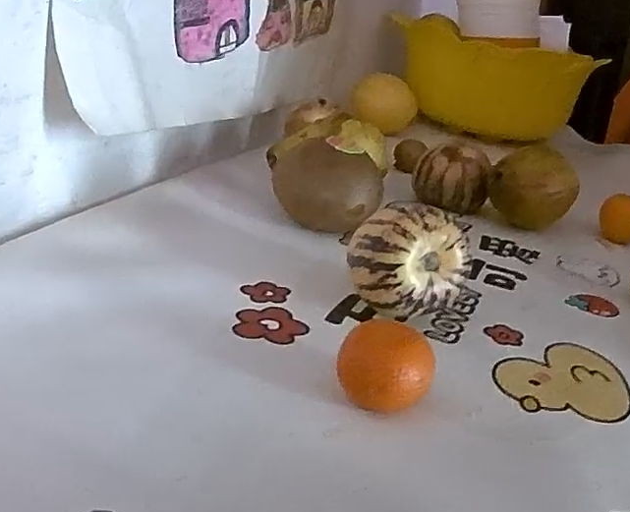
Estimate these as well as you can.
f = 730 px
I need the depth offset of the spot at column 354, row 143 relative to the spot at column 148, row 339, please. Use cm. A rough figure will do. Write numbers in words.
Thirteen centimetres.
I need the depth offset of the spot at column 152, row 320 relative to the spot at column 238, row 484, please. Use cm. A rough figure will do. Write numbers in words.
Eight centimetres.
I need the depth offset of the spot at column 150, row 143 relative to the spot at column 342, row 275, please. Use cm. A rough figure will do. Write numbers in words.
Seven centimetres.
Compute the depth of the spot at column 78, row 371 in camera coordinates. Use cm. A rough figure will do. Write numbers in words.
Twenty-five centimetres.
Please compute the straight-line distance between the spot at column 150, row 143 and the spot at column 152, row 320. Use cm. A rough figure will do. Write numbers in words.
Eighteen centimetres.
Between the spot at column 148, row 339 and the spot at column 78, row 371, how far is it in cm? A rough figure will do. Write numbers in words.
Four centimetres.
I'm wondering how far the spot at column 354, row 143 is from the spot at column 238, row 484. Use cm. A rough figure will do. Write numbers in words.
Twenty-four centimetres.
